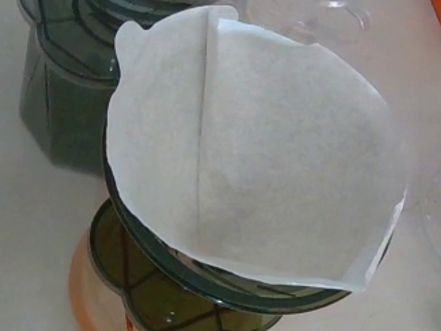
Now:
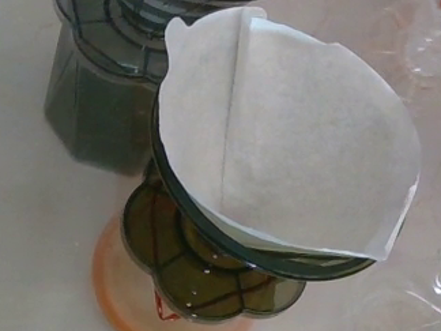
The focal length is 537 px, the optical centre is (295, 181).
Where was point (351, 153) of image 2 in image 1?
[335, 163]
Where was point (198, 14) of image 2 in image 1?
[166, 12]
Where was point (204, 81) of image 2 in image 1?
[169, 88]
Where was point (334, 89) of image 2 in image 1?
[315, 93]
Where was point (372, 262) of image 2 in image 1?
[348, 293]
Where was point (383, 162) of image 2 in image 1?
[368, 175]
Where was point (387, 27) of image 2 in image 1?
[388, 15]
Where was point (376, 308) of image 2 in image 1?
[373, 314]
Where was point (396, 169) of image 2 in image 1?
[383, 183]
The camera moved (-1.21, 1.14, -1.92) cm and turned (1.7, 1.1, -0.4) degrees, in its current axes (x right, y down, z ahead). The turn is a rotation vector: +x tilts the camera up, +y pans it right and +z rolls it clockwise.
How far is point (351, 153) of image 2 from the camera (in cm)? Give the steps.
Match in image 1: (335, 163)
Lens distortion: small
With the camera's turn undone = (335, 163) rotated by (-1.7, -1.1, 0.4) degrees = (325, 179)
Shift in x = 325 - 351 = -26 px
Pixels from centre = 325 - 295 = 30 px
Depth = (focal length × move right - pixels from centre × move ahead) / shift = (537 × (-1.21) - 30 × (-1.92)) / (-26) = (-649.77 - (-57.6)) / (-26) = -592.17 / (-26) = 22.8 cm
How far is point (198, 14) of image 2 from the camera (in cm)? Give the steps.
Match in image 1: (166, 12)
Lens distortion: small
With the camera's turn undone = (166, 12) rotated by (-1.7, -1.1, 0.4) degrees = (157, 28)
Shift in x = 157 - 198 = -41 px
Pixels from centre = 157 - 295 = -138 px
Depth = (focal length × move right - pixels from centre × move ahead) / shift = (537 × (-1.21) - (-138) × (-1.92)) / (-41) = (-649.77 - 264.96) / (-41) = -914.73 / (-41) = 22.3 cm
